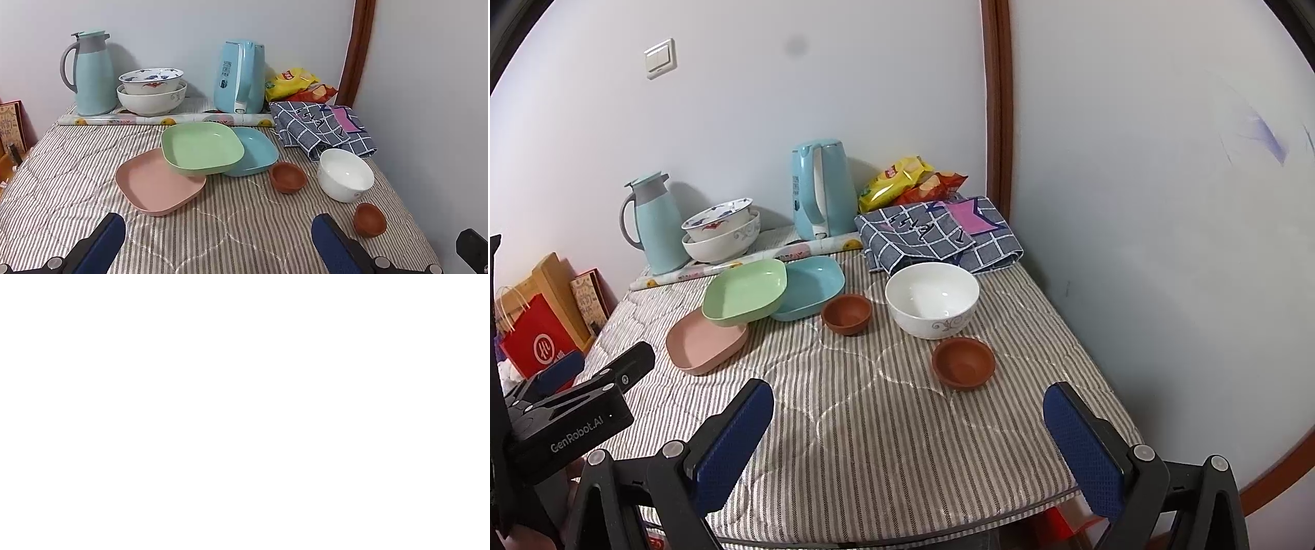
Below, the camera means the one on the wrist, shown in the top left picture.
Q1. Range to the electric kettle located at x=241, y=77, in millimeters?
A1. 498 mm

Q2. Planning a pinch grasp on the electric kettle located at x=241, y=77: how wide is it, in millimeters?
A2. 132 mm

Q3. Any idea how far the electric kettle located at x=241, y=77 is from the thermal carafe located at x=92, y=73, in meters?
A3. 0.396 m

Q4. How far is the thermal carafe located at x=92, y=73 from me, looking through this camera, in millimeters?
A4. 508 mm

